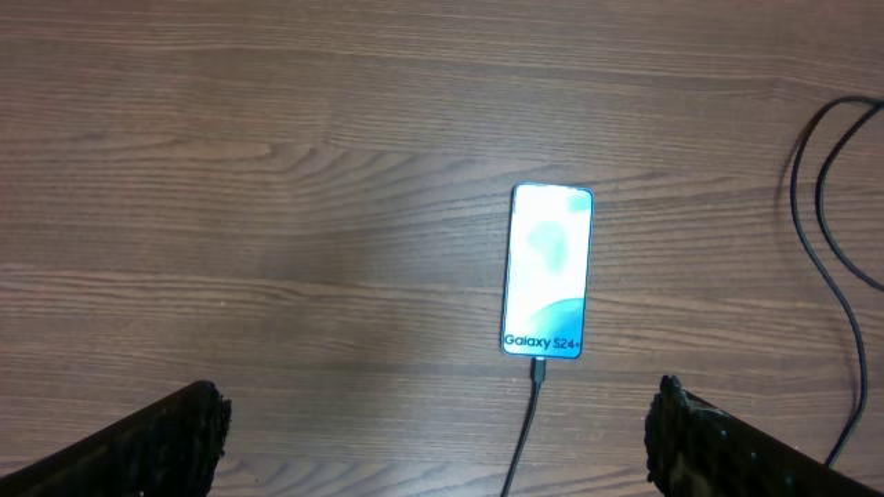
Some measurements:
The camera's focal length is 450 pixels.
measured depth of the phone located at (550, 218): 41 cm
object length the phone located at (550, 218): 16 cm
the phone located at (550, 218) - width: 7 cm
